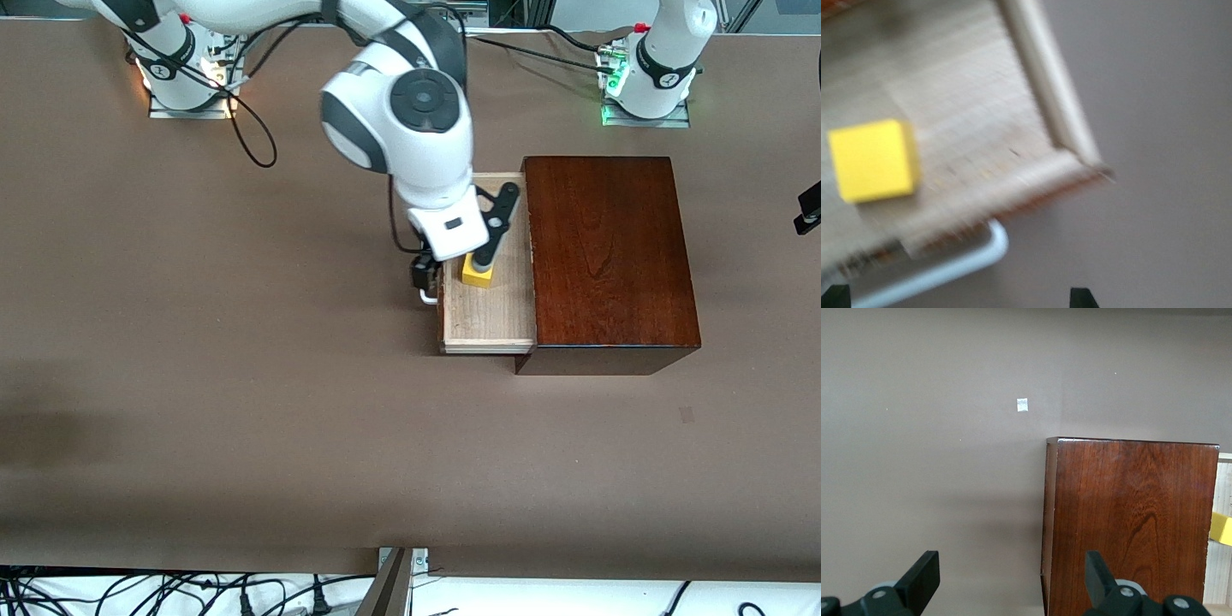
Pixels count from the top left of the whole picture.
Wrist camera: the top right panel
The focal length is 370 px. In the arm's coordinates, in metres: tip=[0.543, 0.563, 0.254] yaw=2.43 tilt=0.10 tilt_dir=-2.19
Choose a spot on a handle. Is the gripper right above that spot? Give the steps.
Handle: pixel (937, 270)
Spot straight below the gripper: (974, 236)
Error right in the picture ≈ -0.028 m
Error up in the picture ≈ -0.024 m
Picture right, in the arm's axes = (cos(yaw), sin(yaw)) = (cos(2.43), sin(2.43)) = (-0.757, 0.653)
Picture up, in the arm's axes = (-sin(yaw), cos(yaw)) = (-0.653, -0.757)
Move = error right * picture right + error up * picture up = -0.028 * (-0.757, 0.653) + (-0.024) * (-0.653, -0.757) = (0.037, 0.000) m
New position = tip + move = (0.543, 0.563) + (0.037, 0.000) = (0.580, 0.563) m
Distance to move = sqrt(0.037^2 + 0.000^2) = 0.037 m
Lined up (within 0.02 m)? 0.037 >= 0.02, so no
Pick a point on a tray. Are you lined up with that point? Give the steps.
Tray: pixel (966, 72)
Spot straight below the gripper: (974, 236)
Error right in the picture ≈ -0.005 m
Error up in the picture ≈ 0.127 m
Picture right, in the arm's axes = (cos(yaw), sin(yaw)) = (cos(2.43), sin(2.43)) = (-0.757, 0.653)
Picture up, in the arm's axes = (-sin(yaw), cos(yaw)) = (-0.653, -0.757)
Move = error right * picture right + error up * picture up = -0.005 * (-0.757, 0.653) + 0.127 * (-0.653, -0.757) = (-0.079, -0.099) m
New position = tip + move = (0.543, 0.563) + (-0.079, -0.099) = (0.464, 0.464) m
Distance to move = sqrt((-0.079)^2 + (-0.099)^2) = 0.127 m
Lined up (within 0.02 m)? 0.127 >= 0.02, so no
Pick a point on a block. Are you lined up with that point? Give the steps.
Block: pixel (874, 160)
Spot straight below the gripper: (974, 236)
Error right in the picture ≈ -0.066 m
Error up in the picture ≈ 0.059 m
Picture right, in the arm's axes = (cos(yaw), sin(yaw)) = (cos(2.43), sin(2.43)) = (-0.757, 0.653)
Picture up, in the arm's axes = (-sin(yaw), cos(yaw)) = (-0.653, -0.757)
Move = error right * picture right + error up * picture up = -0.066 * (-0.757, 0.653) + 0.059 * (-0.653, -0.757) = (0.011, -0.088) m
New position = tip + move = (0.543, 0.563) + (0.011, -0.088) = (0.554, 0.475) m
Distance to move = sqrt(0.011^2 + (-0.088)^2) = 0.089 m
Lined up (within 0.02 m)? 0.089 >= 0.02, so no
